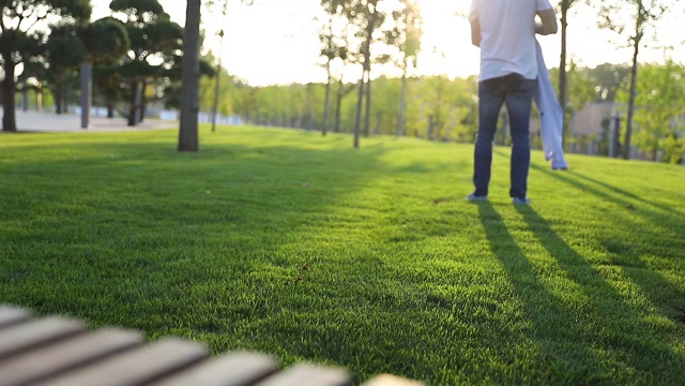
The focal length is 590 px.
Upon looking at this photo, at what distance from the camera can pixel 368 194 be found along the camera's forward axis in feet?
21.5

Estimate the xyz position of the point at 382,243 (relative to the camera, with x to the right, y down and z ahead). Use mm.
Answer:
(258, 327, 3775)

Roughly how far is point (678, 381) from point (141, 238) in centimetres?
287

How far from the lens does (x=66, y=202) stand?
4.88m

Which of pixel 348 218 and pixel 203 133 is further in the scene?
pixel 203 133

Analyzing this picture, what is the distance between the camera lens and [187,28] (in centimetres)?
1198

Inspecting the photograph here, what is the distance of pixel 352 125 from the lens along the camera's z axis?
77750 mm

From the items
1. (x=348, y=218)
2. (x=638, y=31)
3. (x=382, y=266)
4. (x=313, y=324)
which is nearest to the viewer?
(x=313, y=324)

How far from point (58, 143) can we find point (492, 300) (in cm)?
1362

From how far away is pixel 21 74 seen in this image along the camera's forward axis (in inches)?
820

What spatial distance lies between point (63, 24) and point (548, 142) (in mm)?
19535

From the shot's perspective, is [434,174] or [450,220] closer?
[450,220]

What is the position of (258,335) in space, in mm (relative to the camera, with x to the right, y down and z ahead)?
(-291, 491, 2031)

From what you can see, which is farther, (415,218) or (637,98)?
(637,98)

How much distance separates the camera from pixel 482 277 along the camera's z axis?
2.97 m

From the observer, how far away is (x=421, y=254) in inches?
136

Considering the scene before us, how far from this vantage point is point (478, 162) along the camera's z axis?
6.19 meters

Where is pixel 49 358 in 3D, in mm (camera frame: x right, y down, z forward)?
(-515, 291, 1032)

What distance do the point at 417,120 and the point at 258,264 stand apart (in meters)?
57.2

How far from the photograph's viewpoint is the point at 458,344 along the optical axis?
2.02 m

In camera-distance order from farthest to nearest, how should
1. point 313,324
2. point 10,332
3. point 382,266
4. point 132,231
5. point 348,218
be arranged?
point 348,218
point 132,231
point 382,266
point 313,324
point 10,332

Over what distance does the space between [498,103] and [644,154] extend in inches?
2203

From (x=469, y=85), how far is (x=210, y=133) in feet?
98.9
